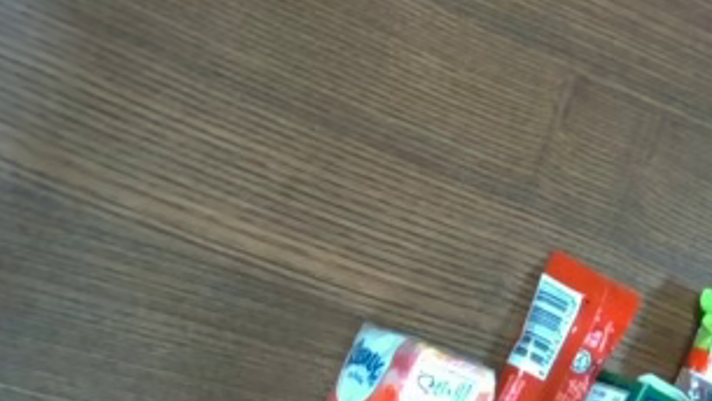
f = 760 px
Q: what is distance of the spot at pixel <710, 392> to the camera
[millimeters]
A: approximately 243 mm
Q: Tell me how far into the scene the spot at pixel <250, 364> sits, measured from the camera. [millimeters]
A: approximately 230 mm
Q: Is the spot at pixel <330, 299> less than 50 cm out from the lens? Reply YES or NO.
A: YES
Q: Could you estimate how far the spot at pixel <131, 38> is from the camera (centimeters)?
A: approximately 22.8 cm
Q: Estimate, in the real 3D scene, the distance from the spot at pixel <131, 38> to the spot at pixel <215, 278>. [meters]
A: approximately 0.074 m
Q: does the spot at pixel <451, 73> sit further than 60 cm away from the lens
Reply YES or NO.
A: NO
